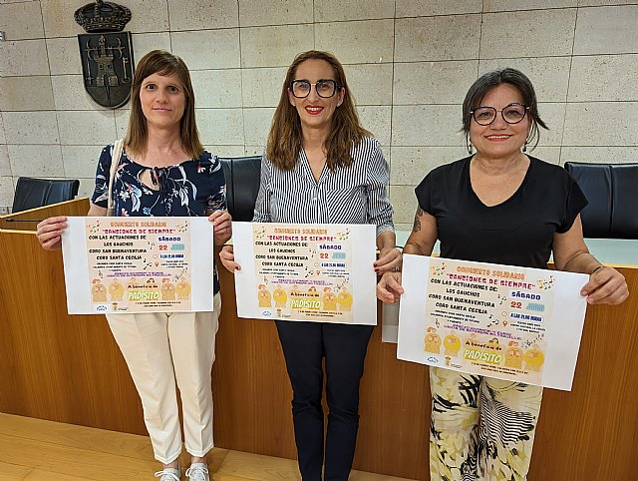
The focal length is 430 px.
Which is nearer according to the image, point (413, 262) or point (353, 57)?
point (413, 262)

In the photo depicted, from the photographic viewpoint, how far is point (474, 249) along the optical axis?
113cm

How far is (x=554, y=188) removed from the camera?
1.08 meters

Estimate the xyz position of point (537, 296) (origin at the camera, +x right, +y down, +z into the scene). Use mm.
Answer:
(550, 142, 1081)

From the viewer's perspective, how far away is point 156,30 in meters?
3.64

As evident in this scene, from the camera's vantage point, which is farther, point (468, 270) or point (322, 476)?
point (322, 476)

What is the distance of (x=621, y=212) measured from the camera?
2.39m

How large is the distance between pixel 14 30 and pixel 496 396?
4.83 meters

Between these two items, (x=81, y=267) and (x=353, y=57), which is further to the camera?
(x=353, y=57)

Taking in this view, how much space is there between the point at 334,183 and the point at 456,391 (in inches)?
27.7

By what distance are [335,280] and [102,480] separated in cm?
133

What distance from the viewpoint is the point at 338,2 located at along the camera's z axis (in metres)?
3.30

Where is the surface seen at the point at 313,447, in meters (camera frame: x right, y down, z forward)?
(-0.02, 0.73, 1.51)

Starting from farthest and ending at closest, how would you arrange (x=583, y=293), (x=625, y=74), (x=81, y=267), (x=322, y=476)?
(x=625, y=74), (x=322, y=476), (x=81, y=267), (x=583, y=293)

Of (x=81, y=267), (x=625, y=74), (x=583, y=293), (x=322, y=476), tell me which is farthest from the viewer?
(x=625, y=74)

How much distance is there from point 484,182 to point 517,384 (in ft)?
1.83

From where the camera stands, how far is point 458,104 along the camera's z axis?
10.8 feet

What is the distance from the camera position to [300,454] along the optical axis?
1.53 metres

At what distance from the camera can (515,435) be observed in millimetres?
1194

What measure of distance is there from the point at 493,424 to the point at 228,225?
1.00 meters

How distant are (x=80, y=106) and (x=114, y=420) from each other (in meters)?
3.12

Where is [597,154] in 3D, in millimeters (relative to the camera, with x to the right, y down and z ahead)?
(2096, -649, 3232)

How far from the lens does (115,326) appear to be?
1.47m
